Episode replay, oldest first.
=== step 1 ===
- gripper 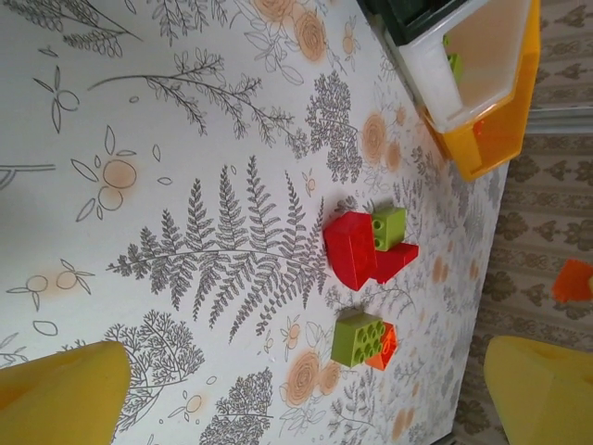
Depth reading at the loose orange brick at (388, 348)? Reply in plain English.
Estimated at 13.3 inches.
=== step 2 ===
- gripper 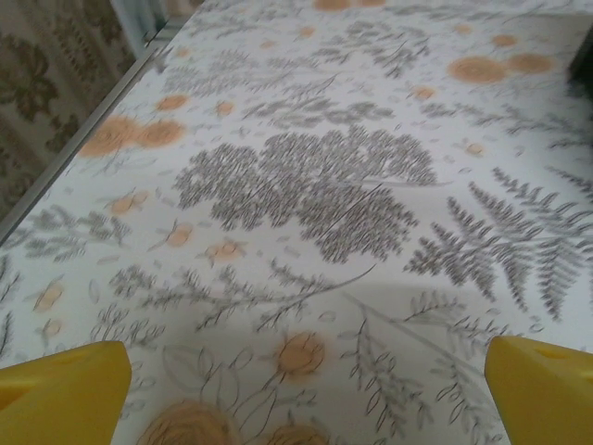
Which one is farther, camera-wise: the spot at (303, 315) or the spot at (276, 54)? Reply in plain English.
the spot at (276, 54)
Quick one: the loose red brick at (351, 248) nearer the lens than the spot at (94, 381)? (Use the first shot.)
No.
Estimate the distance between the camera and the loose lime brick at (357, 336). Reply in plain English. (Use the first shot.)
The camera is 11.2 inches from the loose lime brick at (357, 336).
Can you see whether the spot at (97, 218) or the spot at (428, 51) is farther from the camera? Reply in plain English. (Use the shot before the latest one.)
The spot at (428, 51) is further away.
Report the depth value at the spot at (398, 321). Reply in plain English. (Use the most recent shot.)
It's 6.2 inches away.
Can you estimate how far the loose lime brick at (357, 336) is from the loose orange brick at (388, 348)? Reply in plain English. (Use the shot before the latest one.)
My estimate is 2.8 inches.
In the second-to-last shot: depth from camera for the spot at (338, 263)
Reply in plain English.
10.1 inches or so.
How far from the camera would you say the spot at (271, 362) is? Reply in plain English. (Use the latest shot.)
Roughly 5.9 inches.
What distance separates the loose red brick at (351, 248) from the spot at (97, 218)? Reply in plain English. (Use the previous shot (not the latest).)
It's about 6.1 inches.
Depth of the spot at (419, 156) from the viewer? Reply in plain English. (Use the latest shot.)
The camera is 8.7 inches from the spot at (419, 156).
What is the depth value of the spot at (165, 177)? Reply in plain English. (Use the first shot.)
Somewhere near 6.1 inches.
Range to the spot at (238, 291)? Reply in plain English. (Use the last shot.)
Around 6.8 inches.
